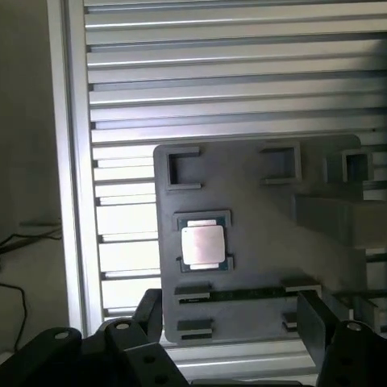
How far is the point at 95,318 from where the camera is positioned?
1.094ft

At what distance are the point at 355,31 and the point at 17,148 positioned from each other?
3.789 feet

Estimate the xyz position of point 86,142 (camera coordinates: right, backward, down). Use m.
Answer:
(-0.110, -0.331, -0.053)

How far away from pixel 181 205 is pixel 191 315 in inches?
4.41

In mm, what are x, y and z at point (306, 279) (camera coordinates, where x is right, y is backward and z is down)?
(118, -323, 90)

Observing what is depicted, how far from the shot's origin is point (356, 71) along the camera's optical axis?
0.32 metres

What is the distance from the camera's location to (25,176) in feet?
3.80

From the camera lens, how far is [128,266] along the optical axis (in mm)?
333

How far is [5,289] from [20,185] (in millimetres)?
387

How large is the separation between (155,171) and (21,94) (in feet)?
3.50

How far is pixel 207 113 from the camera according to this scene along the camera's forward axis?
329 mm

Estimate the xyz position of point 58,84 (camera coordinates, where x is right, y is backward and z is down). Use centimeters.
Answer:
(-13.8, -32.9, -11.2)

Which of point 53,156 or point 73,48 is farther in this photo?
point 53,156

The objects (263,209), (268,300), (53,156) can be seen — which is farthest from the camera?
(53,156)

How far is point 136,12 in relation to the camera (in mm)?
329

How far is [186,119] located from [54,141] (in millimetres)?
963

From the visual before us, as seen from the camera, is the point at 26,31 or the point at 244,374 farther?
the point at 26,31

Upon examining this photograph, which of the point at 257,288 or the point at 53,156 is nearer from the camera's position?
the point at 257,288

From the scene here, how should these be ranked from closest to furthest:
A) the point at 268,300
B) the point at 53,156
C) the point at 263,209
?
the point at 268,300 < the point at 263,209 < the point at 53,156

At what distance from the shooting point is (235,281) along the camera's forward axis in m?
0.33

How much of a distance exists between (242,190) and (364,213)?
0.15 meters

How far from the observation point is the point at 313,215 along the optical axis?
263 mm

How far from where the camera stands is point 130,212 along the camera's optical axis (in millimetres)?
332
